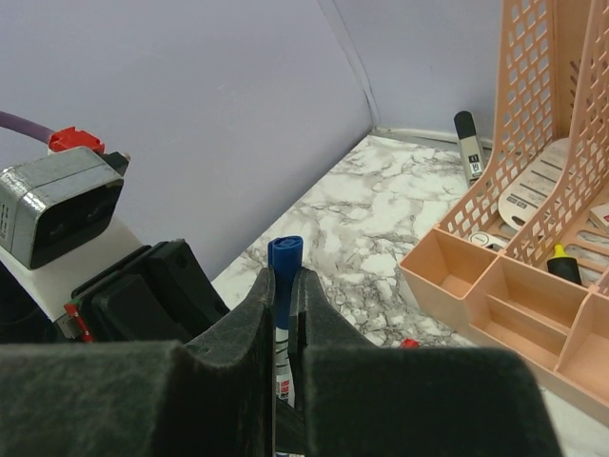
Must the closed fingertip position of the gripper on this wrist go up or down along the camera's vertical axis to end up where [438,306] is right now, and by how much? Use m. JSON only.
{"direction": "down", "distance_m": 0.065}

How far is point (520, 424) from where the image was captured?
30 mm

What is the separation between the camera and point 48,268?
0.162 meters

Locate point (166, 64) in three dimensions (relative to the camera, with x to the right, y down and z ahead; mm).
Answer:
(-216, -257, 576)

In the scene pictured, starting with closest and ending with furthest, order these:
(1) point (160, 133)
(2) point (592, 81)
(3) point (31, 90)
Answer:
(2) point (592, 81)
(3) point (31, 90)
(1) point (160, 133)

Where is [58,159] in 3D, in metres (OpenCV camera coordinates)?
(-0.102, -0.029, 0.152)

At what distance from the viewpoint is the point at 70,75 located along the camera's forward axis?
515 millimetres

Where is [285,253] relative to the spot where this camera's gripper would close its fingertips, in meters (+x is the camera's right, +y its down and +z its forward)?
(-0.001, -0.010, -0.010)

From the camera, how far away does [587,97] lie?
355 mm

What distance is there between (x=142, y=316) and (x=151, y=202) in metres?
0.507

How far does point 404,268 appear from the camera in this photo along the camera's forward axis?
1.344 ft

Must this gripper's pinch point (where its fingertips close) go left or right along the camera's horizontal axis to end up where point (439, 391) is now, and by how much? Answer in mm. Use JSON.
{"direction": "right", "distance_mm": 18}

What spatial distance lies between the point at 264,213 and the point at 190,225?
148 millimetres

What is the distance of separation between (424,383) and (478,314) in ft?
1.279

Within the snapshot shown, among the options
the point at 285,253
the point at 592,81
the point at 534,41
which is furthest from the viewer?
the point at 534,41

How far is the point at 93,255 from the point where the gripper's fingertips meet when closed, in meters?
0.101

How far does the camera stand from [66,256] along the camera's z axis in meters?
0.170

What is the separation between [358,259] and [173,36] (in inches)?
17.40

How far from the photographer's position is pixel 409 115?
0.734 m

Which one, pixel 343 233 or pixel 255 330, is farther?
pixel 343 233

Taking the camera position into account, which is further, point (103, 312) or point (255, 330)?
point (103, 312)

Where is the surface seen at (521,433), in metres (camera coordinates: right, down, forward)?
(0.017, 0.016, 0.030)

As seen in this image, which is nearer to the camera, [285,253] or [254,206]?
[285,253]

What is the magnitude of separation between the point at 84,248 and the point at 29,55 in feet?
1.526

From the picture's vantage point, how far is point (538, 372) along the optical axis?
33.7 centimetres

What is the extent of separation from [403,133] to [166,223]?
486 mm

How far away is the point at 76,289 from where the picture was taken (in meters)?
0.168
